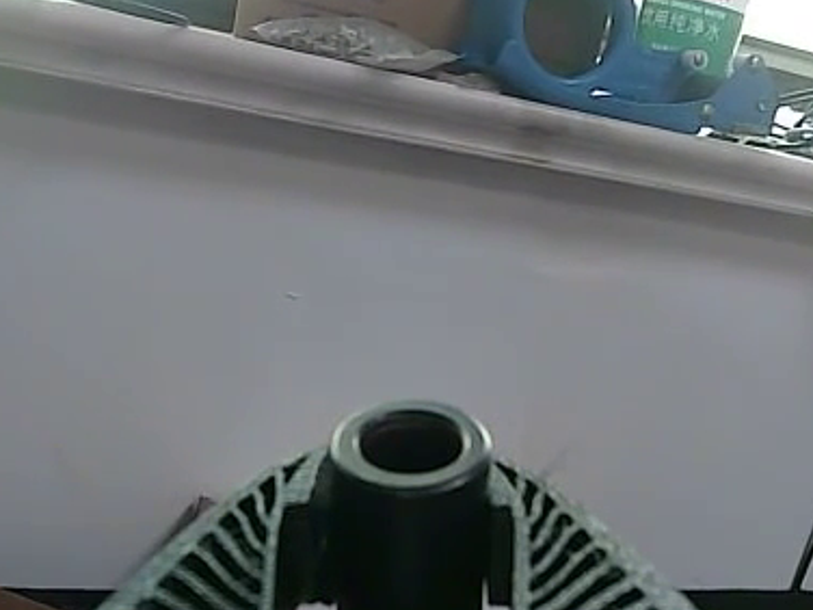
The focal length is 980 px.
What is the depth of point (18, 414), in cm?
46.3
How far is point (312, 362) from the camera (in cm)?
50.5
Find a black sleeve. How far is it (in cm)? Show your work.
Pixel: (407, 552)
Opposite edges: (317, 557), (490, 560)
Apparent span = √((490 - 317)² + (560 - 557)²) = 173 px
True span ≈ 2.2 cm
Depth = focal length · true span / apparent span = 980 · 2.2 / 173 = 12.5 cm
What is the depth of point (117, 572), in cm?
50.1
